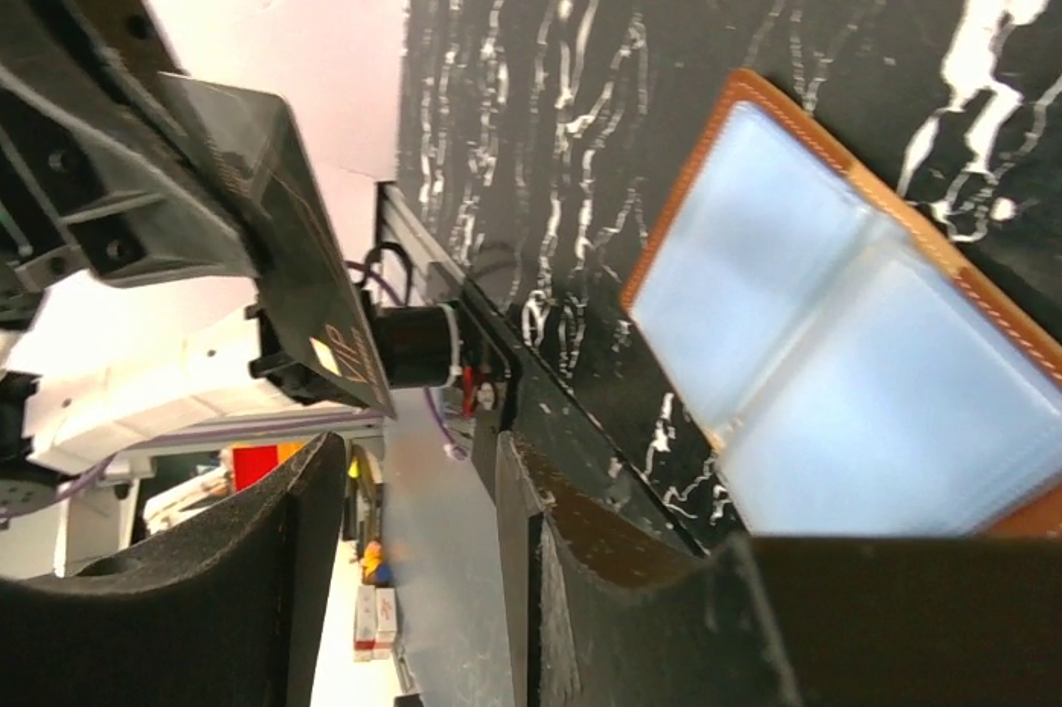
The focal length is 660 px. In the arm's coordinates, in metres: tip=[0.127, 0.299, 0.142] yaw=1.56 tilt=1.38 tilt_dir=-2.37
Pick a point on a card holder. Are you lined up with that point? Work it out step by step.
Card holder: pixel (887, 398)
Spot straight below the gripper: (827, 418)
Gap right in the picture ~ 0.018 m
Gap up in the picture ~ 0.008 m
Picture right, in the arm's axes = (cos(yaw), sin(yaw)) = (cos(1.56), sin(1.56)) = (0.011, 1.000)
Picture up, in the arm's axes = (-sin(yaw), cos(yaw)) = (-1.000, 0.011)
Move = gap right * picture right + gap up * picture up = 0.018 * (0.011, 1.000) + 0.008 * (-1.000, 0.011) = (-0.008, 0.018) m
Goal = tip + move = (0.127, 0.299) + (-0.008, 0.018) = (0.119, 0.317) m
Length of the move = sqrt((-0.008)**2 + 0.018**2) = 0.01970 m
Lined up (within 0.02 m)? 0.01970 < 0.02, so yes
